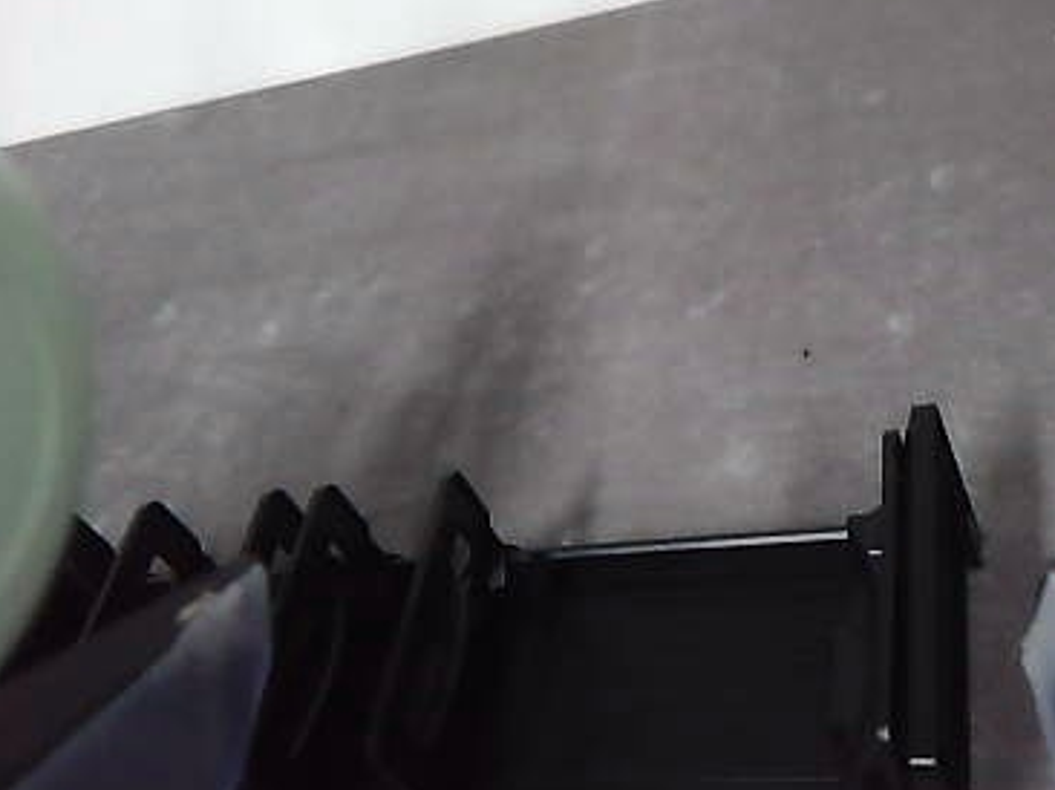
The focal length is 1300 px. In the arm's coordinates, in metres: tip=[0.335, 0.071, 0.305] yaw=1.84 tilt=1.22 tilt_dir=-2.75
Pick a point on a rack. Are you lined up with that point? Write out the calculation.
Rack: pixel (661, 693)
Going straight down, the gripper lands: below the image
Error right in the image ≈ -0.083 m
Error up in the image ≈ 0.168 m
Image right, in the arm's axes = (cos(yaw), sin(yaw)) = (cos(1.84), sin(1.84)) = (-0.266, 0.964)
Image up, in the arm's axes = (-sin(yaw), cos(yaw)) = (-0.964, -0.266)
Move = error right · image right + error up · image up = -0.083 · (-0.266, 0.964) + 0.168 · (-0.964, -0.266) = (-0.140, -0.125) m
Goal = tip + move = (0.335, 0.071) + (-0.140, -0.125) = (0.195, -0.054) m
Length of the move = √((-0.140)² + (-0.125)²) = 0.188 m
Lined up (within 0.02 m)? 0.188 ≥ 0.02, so no
